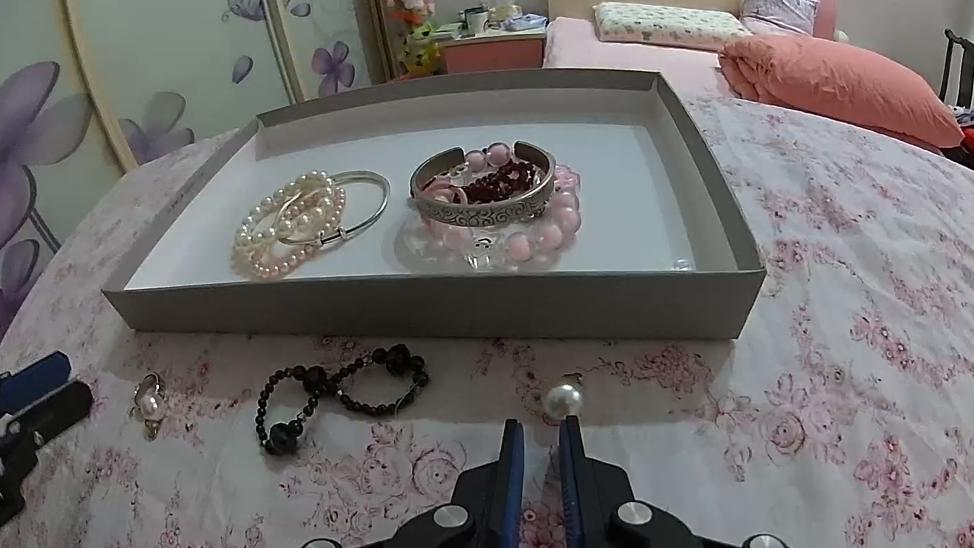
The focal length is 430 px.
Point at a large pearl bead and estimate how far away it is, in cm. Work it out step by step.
Position in the image: (563, 402)
Opposite edges: (546, 414), (581, 389)
Apparent size = √((581 − 546)² + (414 − 389)²) = 43 px
Real size ≈ 1.4 cm
Depth = focal length × real size ÷ apparent size = 430 × 1.4 ÷ 43 = 14.0 cm
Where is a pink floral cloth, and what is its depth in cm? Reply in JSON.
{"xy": [898, 414], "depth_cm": 12.1}
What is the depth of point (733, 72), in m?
1.10
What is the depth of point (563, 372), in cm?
14.5
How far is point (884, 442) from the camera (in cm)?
11.5
